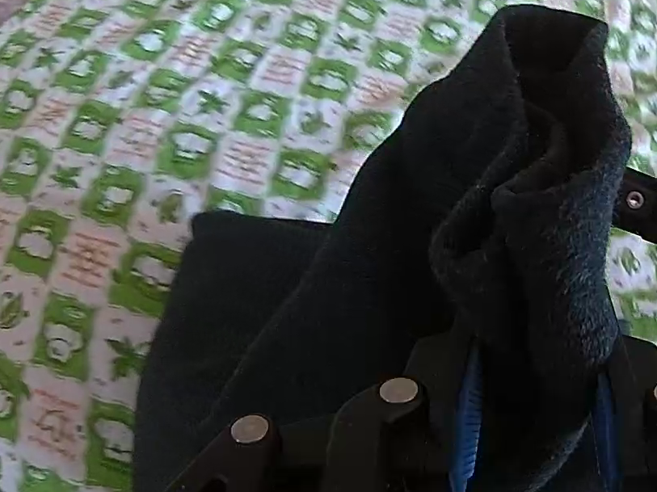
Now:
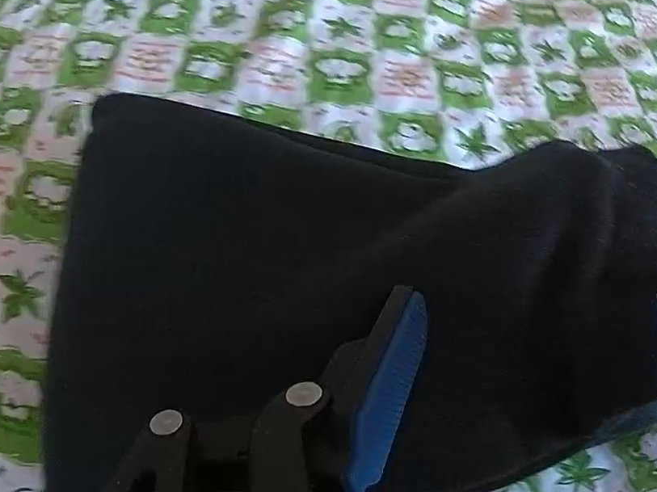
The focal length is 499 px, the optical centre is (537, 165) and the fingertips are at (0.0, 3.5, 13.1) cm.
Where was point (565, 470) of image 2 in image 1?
out of view
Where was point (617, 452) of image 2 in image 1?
out of view
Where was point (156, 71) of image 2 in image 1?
[252, 173]
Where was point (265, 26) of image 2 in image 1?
[349, 138]
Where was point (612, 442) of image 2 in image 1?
out of view
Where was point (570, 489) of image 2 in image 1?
out of view
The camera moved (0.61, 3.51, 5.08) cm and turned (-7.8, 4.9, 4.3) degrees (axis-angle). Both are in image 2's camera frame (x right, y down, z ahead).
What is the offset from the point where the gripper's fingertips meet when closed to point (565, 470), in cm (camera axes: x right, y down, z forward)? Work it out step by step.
In image 1: out of view, so can't triangulate
Depth ~ 19.4 cm
Right of the camera ~ 1.2 cm
Down from the camera ~ 13.7 cm
Offset = (right, down, depth) - fingertips = (1.2, 13.7, 19.4) - (0.0, 3.5, 13.1) = (1.2, 10.2, 6.3) cm
Between the fingers? no
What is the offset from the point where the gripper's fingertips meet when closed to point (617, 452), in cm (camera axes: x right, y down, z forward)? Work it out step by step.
In image 1: out of view, so can't triangulate
Depth ~ 20.9 cm
Right of the camera ~ 3.8 cm
Down from the camera ~ 13.7 cm
Offset = (right, down, depth) - fingertips = (3.8, 13.7, 20.9) - (0.0, 3.5, 13.1) = (3.8, 10.2, 7.8) cm
Between the fingers? no
